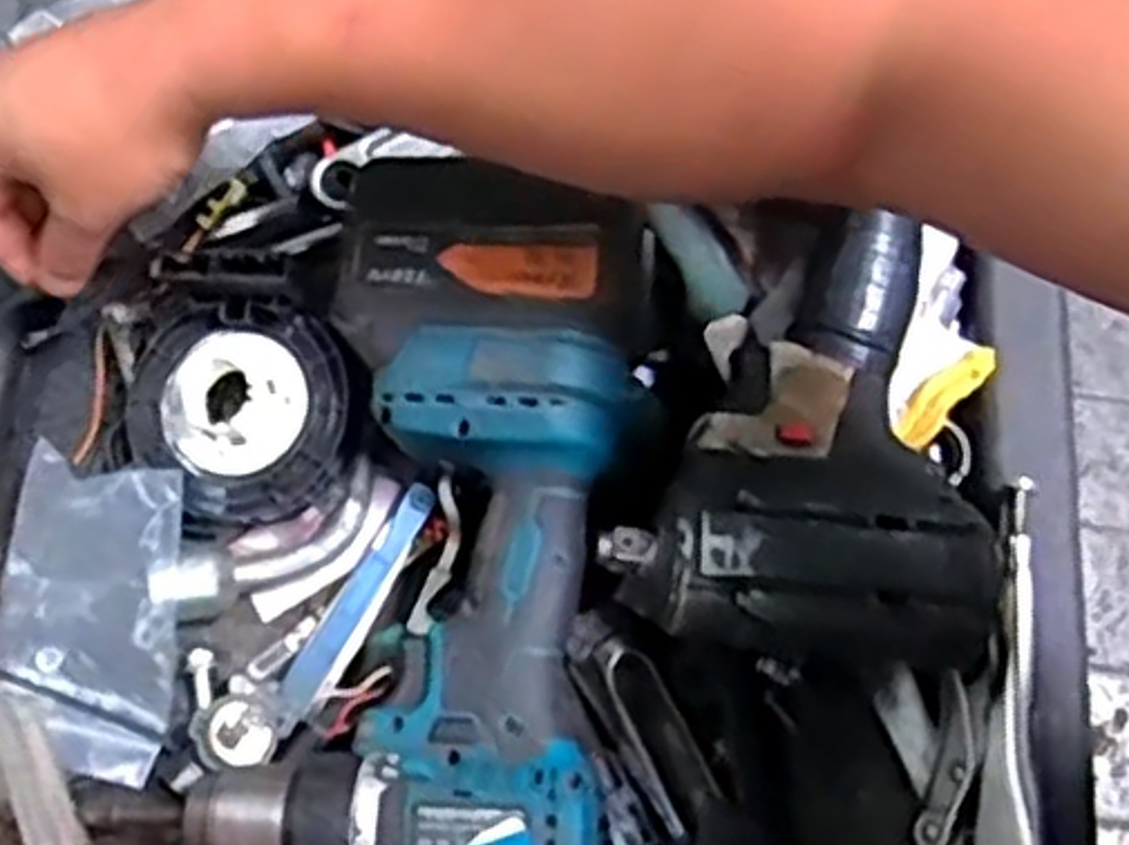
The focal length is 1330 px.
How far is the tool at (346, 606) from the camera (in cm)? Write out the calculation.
Opposite edges: (429, 488), (284, 723)
True size parallel to the image plane ≈ 10.8 cm
Apparent size = sqrt((429 - 284)^2 + (723 - 488)^2) = 276 px
Depth = focal length * true size / apparent size = 1330 * 10.8 / 276 = 52.0 cm
